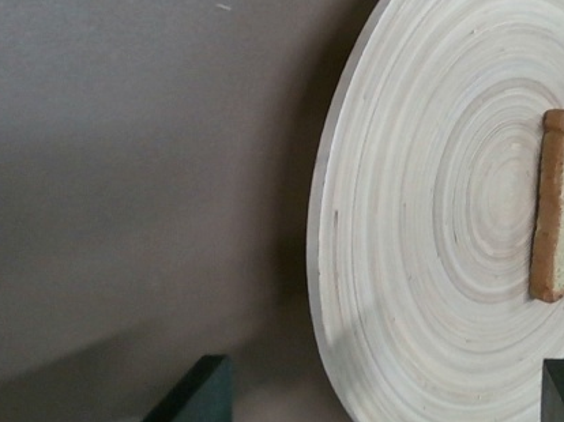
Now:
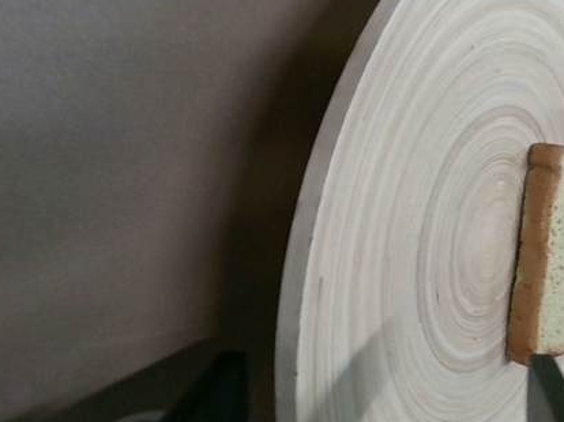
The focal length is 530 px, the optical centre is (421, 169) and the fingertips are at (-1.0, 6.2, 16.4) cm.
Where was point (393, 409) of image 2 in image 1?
[416, 324]
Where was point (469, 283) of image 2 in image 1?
[487, 229]
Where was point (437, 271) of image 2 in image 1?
[454, 217]
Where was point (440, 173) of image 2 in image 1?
[451, 137]
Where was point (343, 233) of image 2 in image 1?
[356, 183]
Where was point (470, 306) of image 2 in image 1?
[490, 249]
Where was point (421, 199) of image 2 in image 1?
[433, 158]
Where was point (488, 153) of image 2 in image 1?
[499, 119]
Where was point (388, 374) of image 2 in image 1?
[410, 296]
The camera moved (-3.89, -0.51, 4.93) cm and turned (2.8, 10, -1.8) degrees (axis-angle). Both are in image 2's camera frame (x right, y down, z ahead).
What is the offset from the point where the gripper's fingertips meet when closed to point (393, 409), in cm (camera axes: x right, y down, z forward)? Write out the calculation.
In image 1: (416, 324)
Lens distortion: small
With the camera's turn undone = (416, 324) rotated by (-2.8, -10, 1.8) degrees = (316, 354)
Parallax in x = 316 − 393 = -77 px
Pixels from centre = 316 − 421 = -105 px
Depth = (focal length × move right − pixels from centre × move ahead) ÷ parallax = (530 × (-3.89) − (-105) × 4.93) ÷ (-77) = (-2061.7 − (-517.65)) ÷ (-77) = -1544.05 ÷ (-77) = 20.1 cm
Right of the camera = (x − centre x) × depth ÷ focal length = (393 − 421) × 20.1 ÷ 530 = -1.1 cm
Down from the camera = (y − centre y) × depth ÷ focal length = (409 − 169) × 20.1 ÷ 530 = 9.1 cm
From the fingertips = (right, down, depth) − fingertips = (-1.1, 9.1, 20.1) − (-1.0, 6.2, 16.4) = (-0.1, 2.9, 3.7) cm
Between the fingers? no
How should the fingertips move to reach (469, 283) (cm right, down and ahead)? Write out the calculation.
In image 1: (487, 229)
Lens distortion: small
With the camera's turn undone = (487, 229) rotated by (-2.8, -10, 1.8) degrees = (392, 256)
Parallax in x = 392 − 469 = -77 px
Pixels from centre = 392 − 421 = -29 px
Depth = (focal length × move right − pixels from centre × move ahead) ÷ parallax = (530 × (-3.89) − (-29) × 4.93) ÷ (-77) = (-2061.7 − (-142.97)) ÷ (-77) = -1918.73 ÷ (-77) = 24.9 cm
Right of the camera = (x − centre x) × depth ÷ focal length = (469 − 421) × 24.9 ÷ 530 = 2.3 cm
Down from the camera = (y − centre y) × depth ÷ focal length = (283 − 169) × 24.9 ÷ 530 = 5.4 cm
From the fingertips = (right, down, depth) − fingertips = (2.3, 5.4, 24.9) − (-1.0, 6.2, 16.4) = (3.3, -0.8, 8.5) cm
Between the fingers? no
